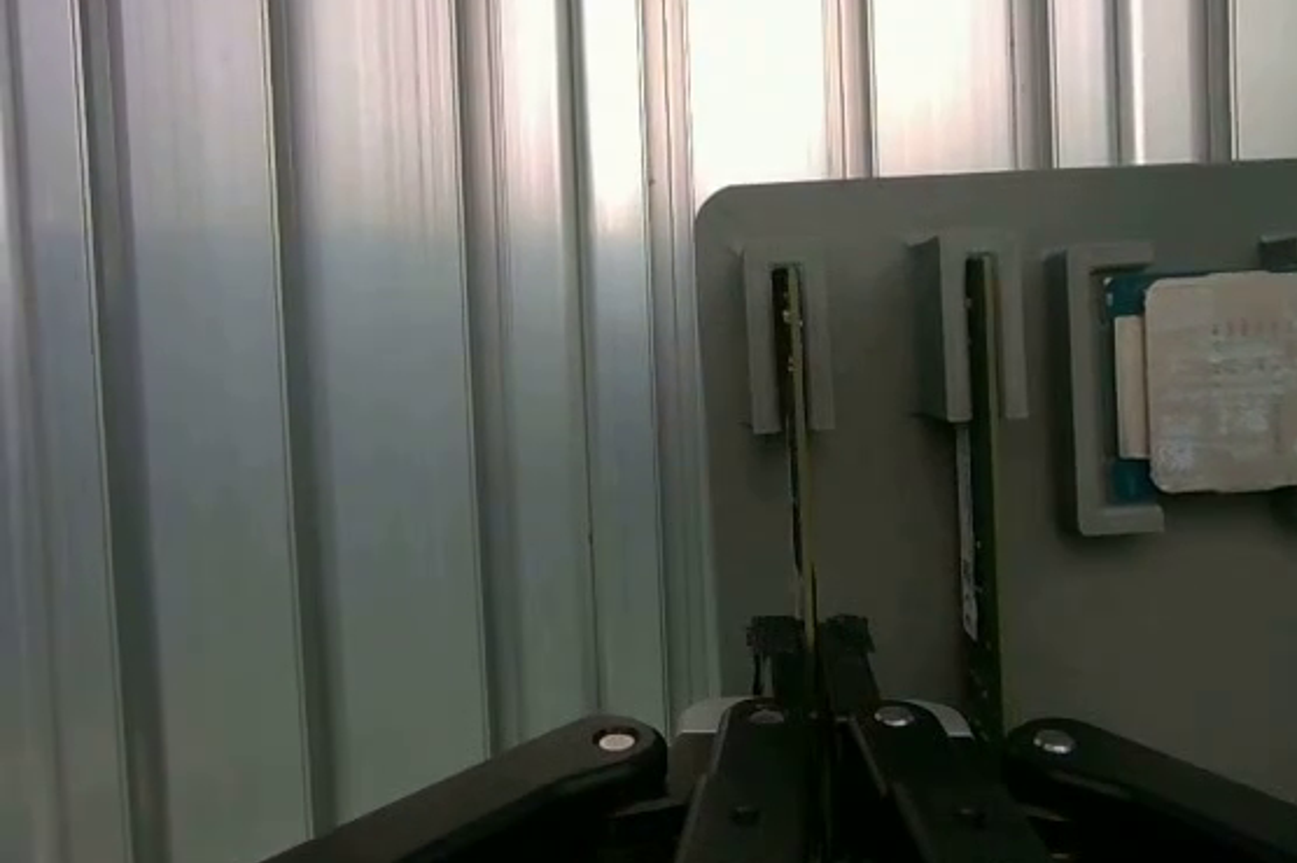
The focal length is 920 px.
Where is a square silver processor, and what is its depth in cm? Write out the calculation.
Pixel: (1246, 365)
Edges: (1243, 274), (1251, 491)
Apparent size = √((1251 - 1243)² + (491 - 274)²) = 217 px
Real size ≈ 4.3 cm
Distance = focal length · real size / apparent size = 920 · 4.3 / 217 = 18.2 cm
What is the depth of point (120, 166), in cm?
19.5
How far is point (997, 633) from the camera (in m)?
0.17
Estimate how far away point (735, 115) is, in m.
0.20
